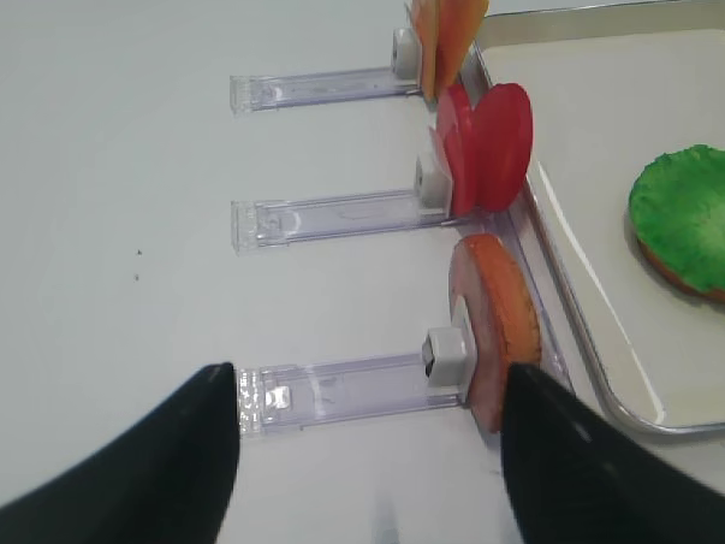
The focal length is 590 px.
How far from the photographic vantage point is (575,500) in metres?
0.084

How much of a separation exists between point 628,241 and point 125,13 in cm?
48.0

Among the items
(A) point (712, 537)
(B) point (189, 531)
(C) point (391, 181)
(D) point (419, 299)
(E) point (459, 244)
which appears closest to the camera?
(A) point (712, 537)

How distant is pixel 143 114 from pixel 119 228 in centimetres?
11.4

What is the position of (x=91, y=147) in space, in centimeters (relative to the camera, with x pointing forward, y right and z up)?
(44.8, -20.5, 9.4)

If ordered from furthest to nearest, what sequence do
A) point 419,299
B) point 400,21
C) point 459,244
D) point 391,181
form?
point 400,21, point 391,181, point 419,299, point 459,244

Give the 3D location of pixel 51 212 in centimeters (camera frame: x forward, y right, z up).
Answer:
(41.3, -21.6, 4.2)

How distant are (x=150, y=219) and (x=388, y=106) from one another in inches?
7.95

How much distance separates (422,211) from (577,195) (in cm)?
11.1

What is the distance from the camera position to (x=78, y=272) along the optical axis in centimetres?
38.4

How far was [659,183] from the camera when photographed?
38.6 cm

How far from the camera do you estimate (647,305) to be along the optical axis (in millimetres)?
362

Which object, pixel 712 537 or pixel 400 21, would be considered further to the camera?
pixel 400 21

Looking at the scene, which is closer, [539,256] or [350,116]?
[539,256]

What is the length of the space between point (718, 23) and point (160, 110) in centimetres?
47.4

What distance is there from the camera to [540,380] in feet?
0.350

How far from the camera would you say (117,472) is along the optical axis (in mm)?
79

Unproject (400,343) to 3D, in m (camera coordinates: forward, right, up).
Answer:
(0.350, 0.023, -0.042)

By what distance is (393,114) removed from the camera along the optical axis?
18.20 inches

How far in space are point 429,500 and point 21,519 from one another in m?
0.258

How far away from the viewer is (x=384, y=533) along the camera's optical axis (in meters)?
0.293

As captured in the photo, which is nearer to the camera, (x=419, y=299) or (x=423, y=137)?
(x=419, y=299)

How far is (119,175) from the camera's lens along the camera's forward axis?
43.1 centimetres
